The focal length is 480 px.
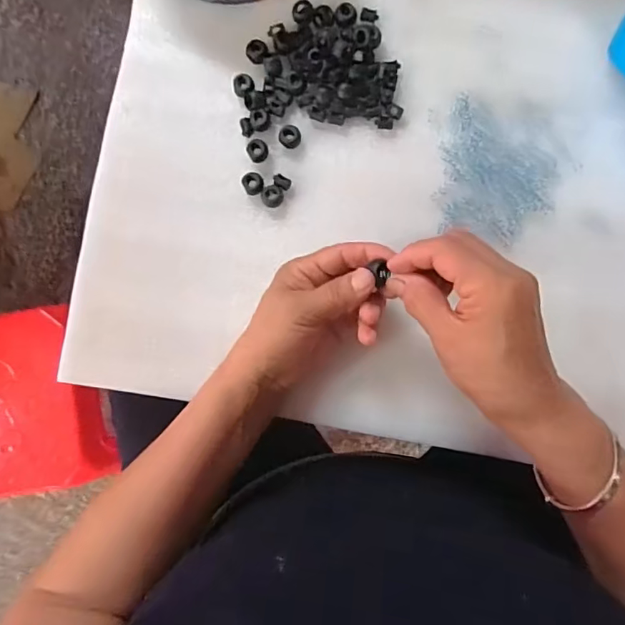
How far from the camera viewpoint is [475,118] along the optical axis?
379mm

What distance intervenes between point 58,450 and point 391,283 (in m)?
0.574

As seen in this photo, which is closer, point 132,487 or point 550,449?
point 550,449

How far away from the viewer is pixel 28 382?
26.14 inches

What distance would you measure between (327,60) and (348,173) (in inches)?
3.41

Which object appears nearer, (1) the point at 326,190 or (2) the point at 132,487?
(2) the point at 132,487

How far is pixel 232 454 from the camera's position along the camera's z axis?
35.4 cm

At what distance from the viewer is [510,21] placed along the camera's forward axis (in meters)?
0.386

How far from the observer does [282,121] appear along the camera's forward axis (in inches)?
15.46

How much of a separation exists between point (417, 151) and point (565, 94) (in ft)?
0.397

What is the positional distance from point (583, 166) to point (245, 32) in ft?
0.944

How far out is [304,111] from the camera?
390mm

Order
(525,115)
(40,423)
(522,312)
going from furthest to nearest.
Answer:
(40,423) → (525,115) → (522,312)

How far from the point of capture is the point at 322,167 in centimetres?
39.2

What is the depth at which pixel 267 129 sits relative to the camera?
0.392m

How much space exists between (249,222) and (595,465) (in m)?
0.290

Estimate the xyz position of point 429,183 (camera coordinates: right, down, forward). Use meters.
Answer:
(0.093, -0.102, 0.382)

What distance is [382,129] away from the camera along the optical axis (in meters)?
0.388

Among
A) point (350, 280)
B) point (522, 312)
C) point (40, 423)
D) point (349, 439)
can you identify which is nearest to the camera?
point (522, 312)

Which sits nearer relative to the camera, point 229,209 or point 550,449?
point 550,449

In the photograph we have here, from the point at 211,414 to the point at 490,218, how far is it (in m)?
0.256

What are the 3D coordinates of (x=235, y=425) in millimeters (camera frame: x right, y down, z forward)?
(-55, 81, 347)

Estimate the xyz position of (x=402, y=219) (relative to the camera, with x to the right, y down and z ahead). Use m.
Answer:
(0.072, -0.075, 0.386)
